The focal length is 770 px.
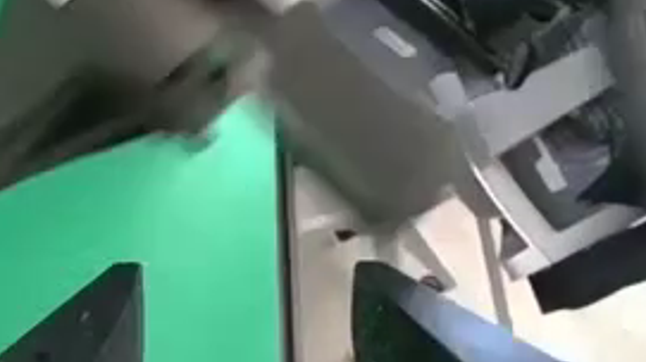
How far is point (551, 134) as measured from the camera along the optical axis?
1.333 metres

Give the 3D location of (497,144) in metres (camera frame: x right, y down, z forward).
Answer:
(0.280, -0.062, 1.366)

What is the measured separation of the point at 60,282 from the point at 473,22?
1.626ft

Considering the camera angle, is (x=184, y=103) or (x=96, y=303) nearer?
(x=96, y=303)

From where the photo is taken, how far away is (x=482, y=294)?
1977 mm

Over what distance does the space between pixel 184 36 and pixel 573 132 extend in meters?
1.271

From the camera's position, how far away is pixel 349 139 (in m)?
0.096

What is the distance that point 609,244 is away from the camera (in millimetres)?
1316

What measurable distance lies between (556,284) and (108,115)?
131.9 centimetres

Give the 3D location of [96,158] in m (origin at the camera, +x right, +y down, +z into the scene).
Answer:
(-0.102, -0.010, 0.335)

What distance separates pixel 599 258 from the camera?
52.35 inches

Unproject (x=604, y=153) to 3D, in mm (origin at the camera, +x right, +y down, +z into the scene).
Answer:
(426, -43, 1303)

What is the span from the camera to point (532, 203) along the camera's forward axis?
136.3 cm

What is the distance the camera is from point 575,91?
4.237 feet

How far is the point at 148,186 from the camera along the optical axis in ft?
1.157

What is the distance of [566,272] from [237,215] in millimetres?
1071

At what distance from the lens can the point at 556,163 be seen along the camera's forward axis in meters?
1.335

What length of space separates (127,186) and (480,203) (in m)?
1.149

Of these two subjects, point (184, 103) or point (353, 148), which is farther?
point (184, 103)

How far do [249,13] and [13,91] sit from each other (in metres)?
0.045
